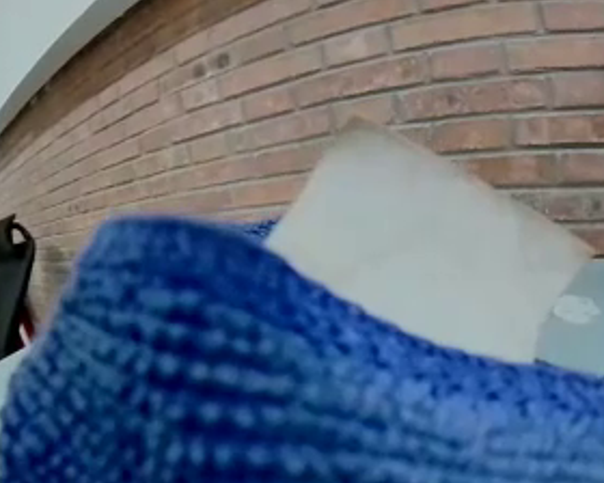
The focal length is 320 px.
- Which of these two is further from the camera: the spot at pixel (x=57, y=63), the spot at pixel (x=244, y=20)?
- The spot at pixel (x=57, y=63).
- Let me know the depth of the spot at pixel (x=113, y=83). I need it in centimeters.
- Roughly 82.4 centimetres.
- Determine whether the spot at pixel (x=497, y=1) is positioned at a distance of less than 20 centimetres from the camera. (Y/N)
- N.
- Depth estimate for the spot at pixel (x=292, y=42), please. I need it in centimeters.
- Roughly 56.4 centimetres.
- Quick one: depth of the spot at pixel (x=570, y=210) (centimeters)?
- Roughly 42.2 centimetres.
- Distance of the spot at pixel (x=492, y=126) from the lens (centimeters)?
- Roughly 45.0 centimetres.
